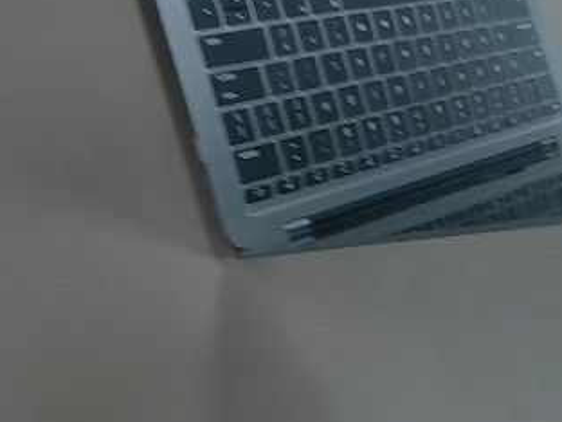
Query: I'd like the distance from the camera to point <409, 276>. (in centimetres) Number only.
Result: 45.2
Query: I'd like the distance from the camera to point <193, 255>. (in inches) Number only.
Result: 14.3
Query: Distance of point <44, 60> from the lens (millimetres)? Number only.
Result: 335
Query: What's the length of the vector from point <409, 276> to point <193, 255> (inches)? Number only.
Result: 5.4
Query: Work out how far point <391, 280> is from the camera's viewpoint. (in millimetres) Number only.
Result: 442
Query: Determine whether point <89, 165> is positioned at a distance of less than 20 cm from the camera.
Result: No
